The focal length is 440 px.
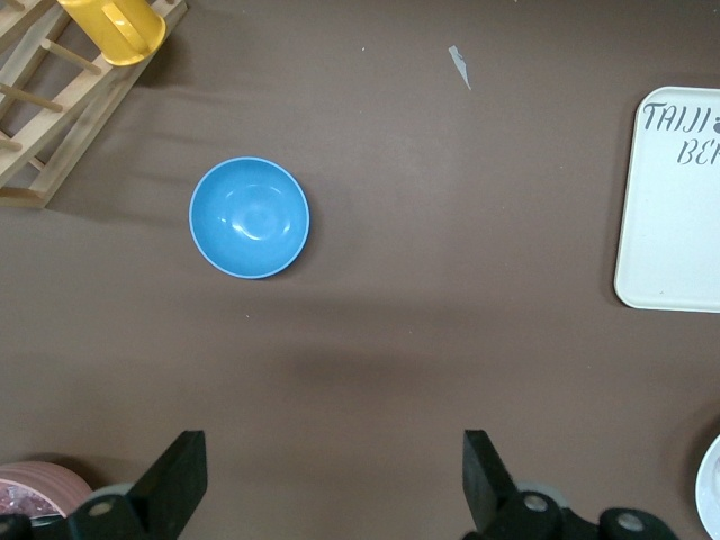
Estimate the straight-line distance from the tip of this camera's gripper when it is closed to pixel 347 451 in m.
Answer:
0.444

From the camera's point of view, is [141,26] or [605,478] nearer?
[141,26]

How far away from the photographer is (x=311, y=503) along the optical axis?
0.583 m

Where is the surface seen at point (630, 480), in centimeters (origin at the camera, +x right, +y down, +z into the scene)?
(35.6, 27.5, 57.7)

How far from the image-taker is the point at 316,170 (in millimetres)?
527

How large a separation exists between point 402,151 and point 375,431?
0.358 metres

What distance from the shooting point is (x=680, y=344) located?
1.814ft

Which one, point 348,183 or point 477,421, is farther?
point 477,421

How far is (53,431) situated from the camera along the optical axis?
57.3 centimetres

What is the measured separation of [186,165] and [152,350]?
0.783 ft

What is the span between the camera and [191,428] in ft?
1.874

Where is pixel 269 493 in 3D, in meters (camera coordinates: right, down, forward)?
(-0.127, 0.293, 0.582)

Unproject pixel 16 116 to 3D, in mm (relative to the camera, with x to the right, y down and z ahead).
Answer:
(-419, -191, 521)

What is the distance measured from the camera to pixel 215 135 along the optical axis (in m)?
0.523

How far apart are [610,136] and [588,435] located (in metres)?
0.382

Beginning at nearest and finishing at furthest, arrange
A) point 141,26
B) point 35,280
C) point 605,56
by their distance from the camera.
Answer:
point 141,26 < point 605,56 < point 35,280

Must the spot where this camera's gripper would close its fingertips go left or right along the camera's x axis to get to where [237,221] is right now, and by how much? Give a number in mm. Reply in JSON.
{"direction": "left", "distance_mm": 140}

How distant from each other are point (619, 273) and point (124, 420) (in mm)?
663

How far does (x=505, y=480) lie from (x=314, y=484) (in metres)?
0.526

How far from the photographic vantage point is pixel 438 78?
513mm

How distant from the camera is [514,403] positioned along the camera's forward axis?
1.849ft

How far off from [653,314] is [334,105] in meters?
0.475

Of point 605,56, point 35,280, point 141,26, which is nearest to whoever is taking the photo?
point 141,26

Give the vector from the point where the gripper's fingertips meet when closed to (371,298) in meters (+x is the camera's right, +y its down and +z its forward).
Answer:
(0.020, -0.033, 0.383)

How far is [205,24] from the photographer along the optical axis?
507mm

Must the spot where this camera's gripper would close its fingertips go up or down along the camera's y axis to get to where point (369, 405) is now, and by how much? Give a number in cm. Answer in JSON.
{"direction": "down", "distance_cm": 10.7}

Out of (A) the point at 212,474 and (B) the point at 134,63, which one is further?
(A) the point at 212,474
